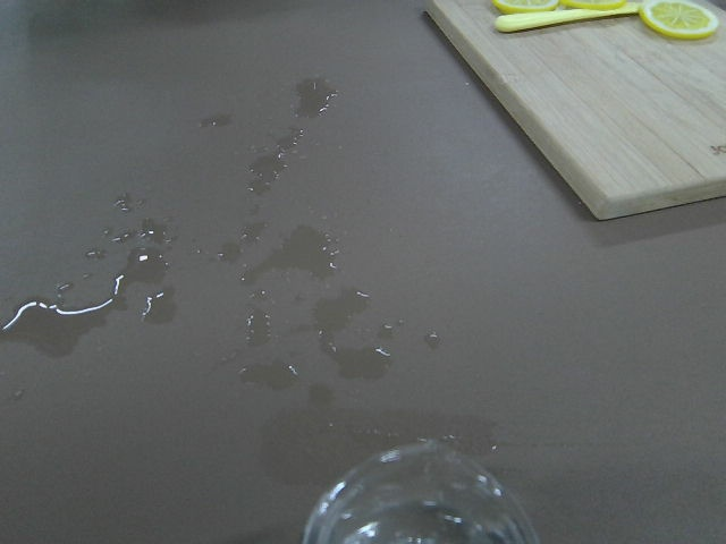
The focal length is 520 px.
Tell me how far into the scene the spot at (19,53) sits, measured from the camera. Approximately 48.6 centimeters.
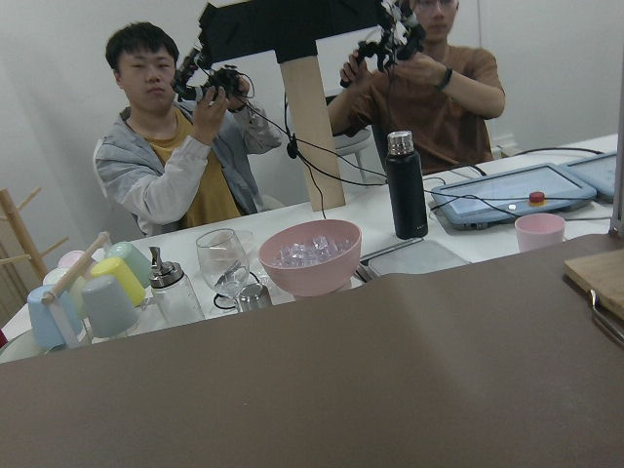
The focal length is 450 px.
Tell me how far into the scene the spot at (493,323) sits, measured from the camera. Approximately 51.7 centimeters.
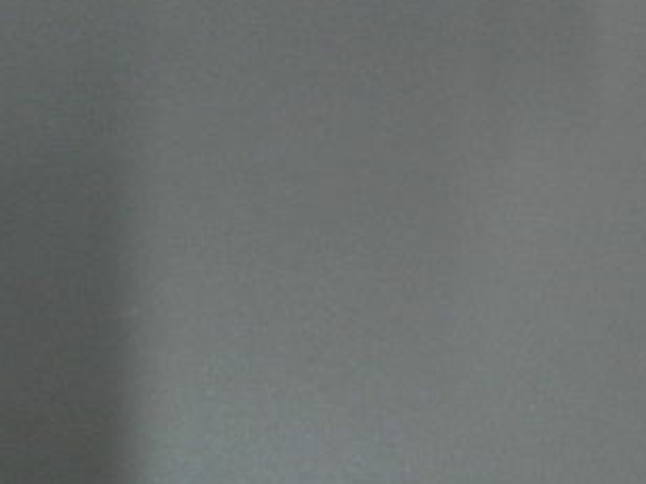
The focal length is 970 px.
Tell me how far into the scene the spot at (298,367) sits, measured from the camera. Approximately 36.4 centimeters.
